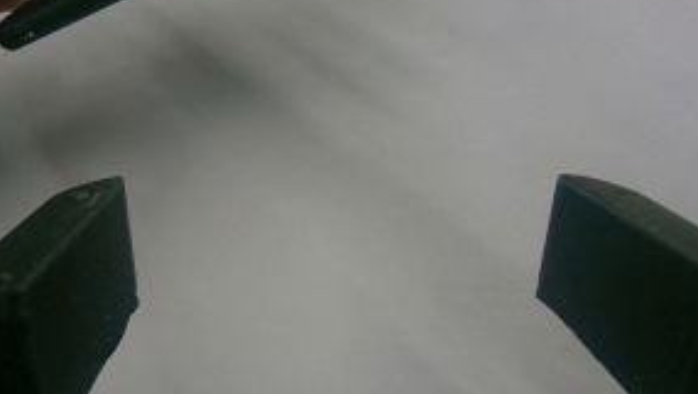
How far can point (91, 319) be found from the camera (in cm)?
7.9

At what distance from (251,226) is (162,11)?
0.19 meters

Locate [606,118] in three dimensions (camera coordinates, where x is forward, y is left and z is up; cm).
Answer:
(21.7, -9.9, 3.0)

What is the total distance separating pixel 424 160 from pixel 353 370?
0.301 feet

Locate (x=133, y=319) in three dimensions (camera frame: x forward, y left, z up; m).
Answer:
(0.220, 0.093, -0.053)

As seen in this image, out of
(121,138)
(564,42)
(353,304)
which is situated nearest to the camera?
(353,304)

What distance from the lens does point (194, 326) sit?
21.1cm

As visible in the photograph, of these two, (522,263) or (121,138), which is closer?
(522,263)

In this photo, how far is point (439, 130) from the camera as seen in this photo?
9.21 inches

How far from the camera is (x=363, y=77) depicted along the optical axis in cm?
26.3

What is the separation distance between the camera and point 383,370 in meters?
0.18

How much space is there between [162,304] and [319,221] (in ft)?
0.25

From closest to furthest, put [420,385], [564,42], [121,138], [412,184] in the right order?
[420,385]
[412,184]
[564,42]
[121,138]

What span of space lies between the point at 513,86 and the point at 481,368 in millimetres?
123

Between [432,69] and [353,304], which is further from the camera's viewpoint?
[432,69]

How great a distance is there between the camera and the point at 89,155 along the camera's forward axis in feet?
0.93

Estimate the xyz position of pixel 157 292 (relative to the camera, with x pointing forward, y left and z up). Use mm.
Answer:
(224, 83, -42)

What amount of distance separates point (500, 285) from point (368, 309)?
0.156 feet

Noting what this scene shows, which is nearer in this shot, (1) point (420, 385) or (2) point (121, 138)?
(1) point (420, 385)

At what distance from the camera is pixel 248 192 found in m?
0.24

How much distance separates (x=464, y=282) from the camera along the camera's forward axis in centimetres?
19.4

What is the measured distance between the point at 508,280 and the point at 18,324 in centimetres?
16.2

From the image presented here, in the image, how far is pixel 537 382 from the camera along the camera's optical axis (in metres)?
0.17
